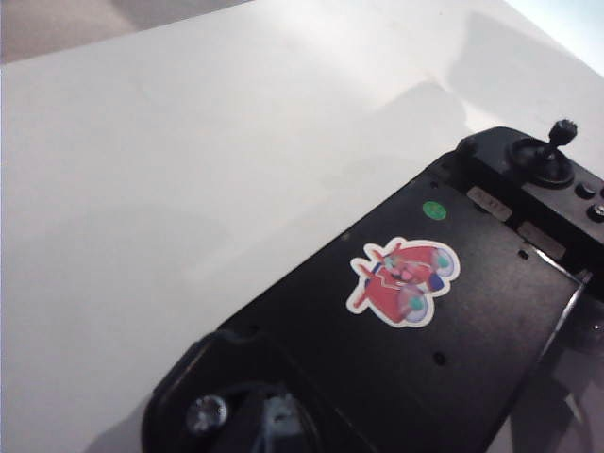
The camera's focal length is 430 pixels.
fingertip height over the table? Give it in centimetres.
5.7 cm
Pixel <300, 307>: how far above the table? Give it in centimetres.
2.7 cm
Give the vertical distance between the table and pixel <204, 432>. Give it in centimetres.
3.9 cm
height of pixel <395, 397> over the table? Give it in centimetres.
2.9 cm
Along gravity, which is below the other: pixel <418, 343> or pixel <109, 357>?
pixel <109, 357>
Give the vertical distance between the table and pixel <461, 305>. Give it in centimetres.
2.9 cm
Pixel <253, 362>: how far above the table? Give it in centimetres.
3.3 cm
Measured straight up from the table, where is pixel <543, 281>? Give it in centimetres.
3.0 cm
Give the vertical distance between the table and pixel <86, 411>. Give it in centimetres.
0.0 cm
